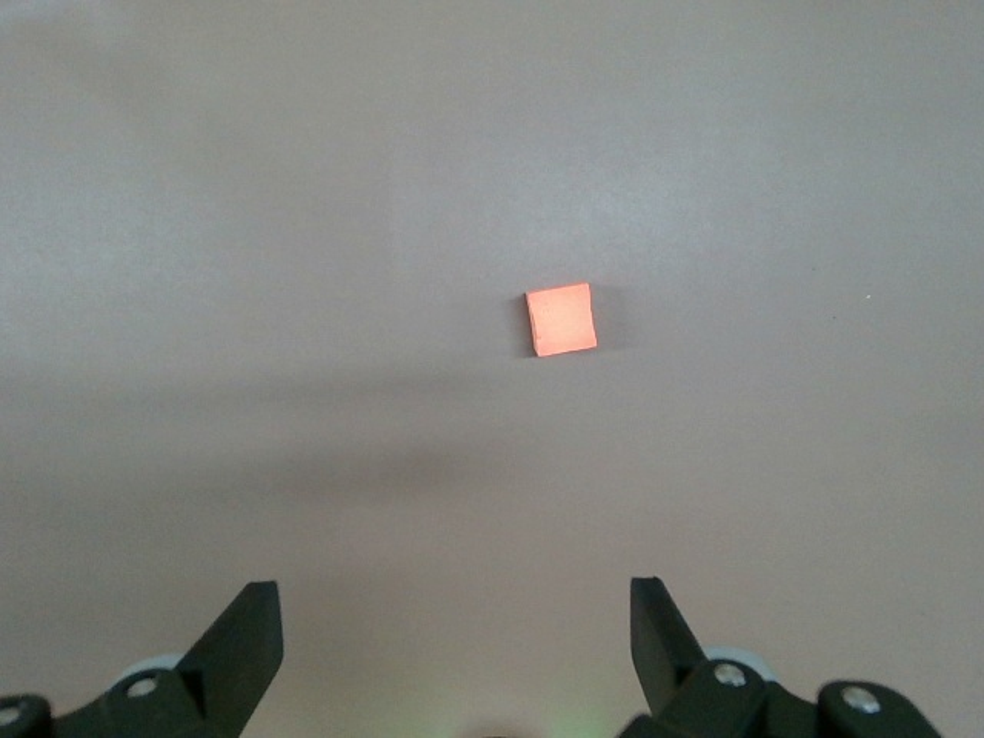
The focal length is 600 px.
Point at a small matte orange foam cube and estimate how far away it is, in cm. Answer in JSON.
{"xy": [561, 322], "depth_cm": 59.4}
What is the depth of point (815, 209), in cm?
61.1
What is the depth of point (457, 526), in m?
0.680
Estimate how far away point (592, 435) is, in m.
0.658
